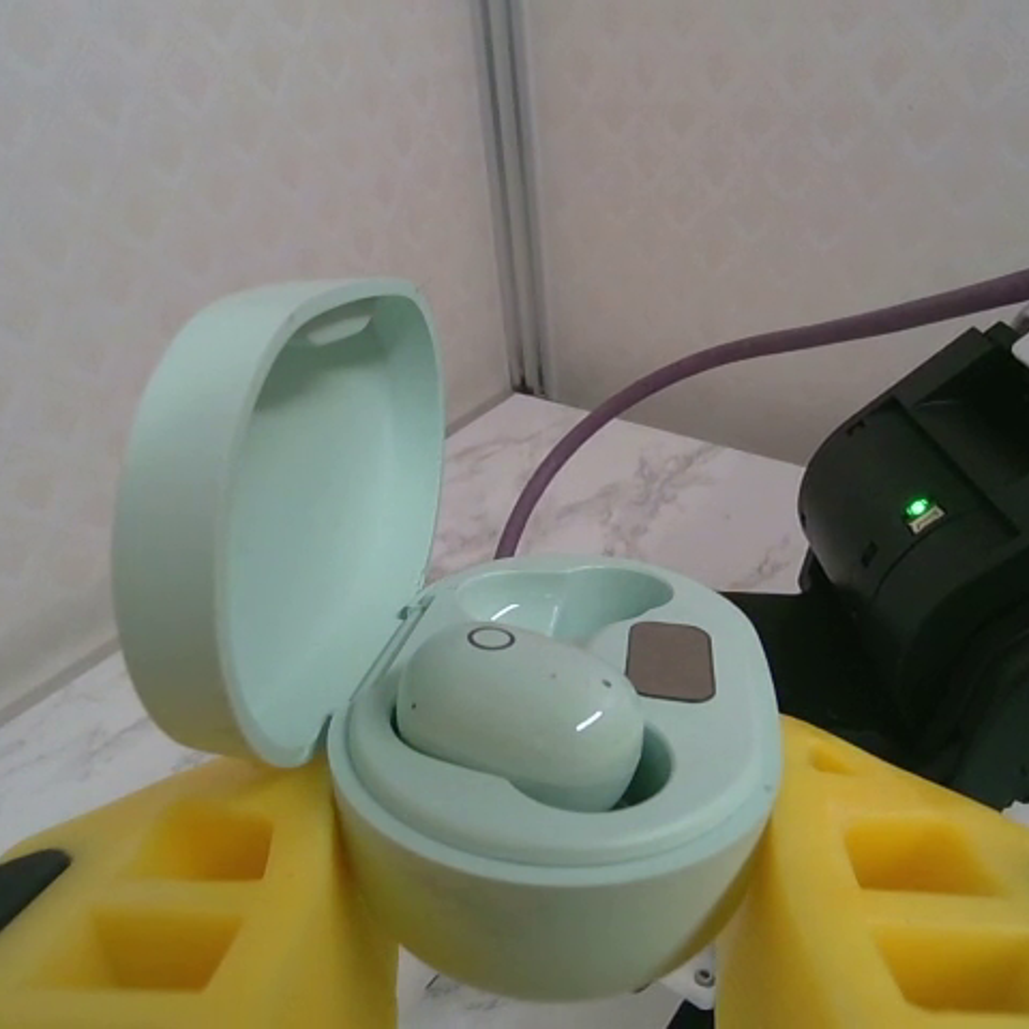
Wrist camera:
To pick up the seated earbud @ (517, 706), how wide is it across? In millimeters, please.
12 mm

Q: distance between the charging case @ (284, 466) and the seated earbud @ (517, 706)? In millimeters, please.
34 mm

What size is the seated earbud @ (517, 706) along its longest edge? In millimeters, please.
21 mm

